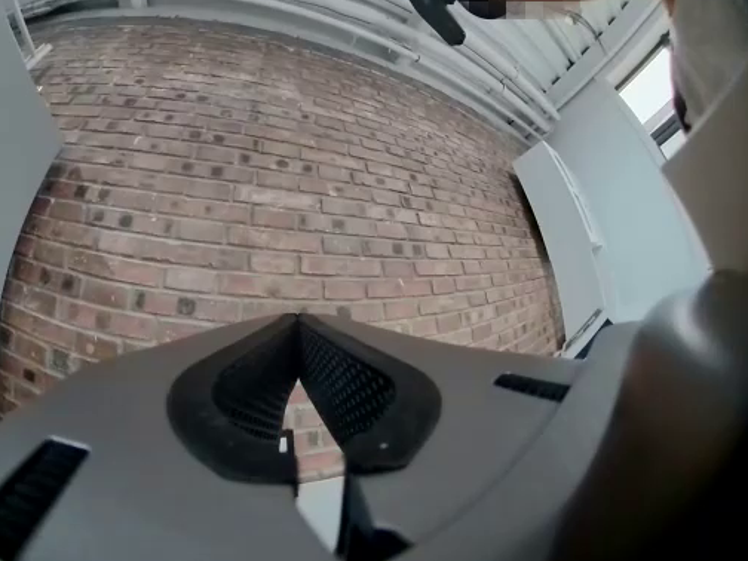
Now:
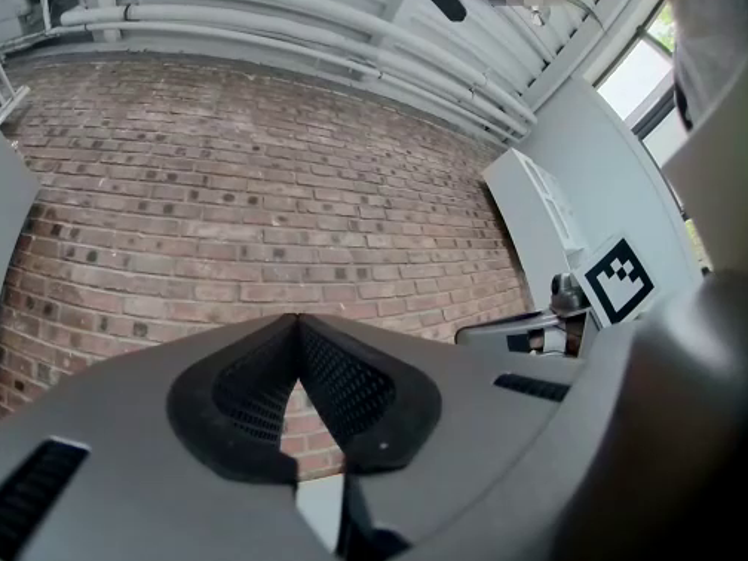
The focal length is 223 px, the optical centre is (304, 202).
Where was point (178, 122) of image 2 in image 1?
[221, 85]
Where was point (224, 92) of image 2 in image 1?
[266, 60]
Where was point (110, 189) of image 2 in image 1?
[147, 148]
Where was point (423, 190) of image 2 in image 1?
[463, 174]
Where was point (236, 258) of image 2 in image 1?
[295, 228]
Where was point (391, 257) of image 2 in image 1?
[440, 236]
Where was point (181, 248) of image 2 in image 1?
[234, 214]
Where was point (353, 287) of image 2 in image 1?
[410, 263]
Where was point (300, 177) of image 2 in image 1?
[352, 149]
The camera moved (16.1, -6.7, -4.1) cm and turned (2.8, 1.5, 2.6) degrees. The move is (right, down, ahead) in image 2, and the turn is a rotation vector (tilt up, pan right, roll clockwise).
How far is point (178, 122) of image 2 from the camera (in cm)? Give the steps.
Same point in image 1: (221, 85)
Lens distortion: too large to triangulate
Depth ≈ 82.2 cm
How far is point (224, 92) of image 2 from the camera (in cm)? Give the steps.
Same point in image 1: (266, 60)
Lens distortion: too large to triangulate
Depth ≈ 100.1 cm
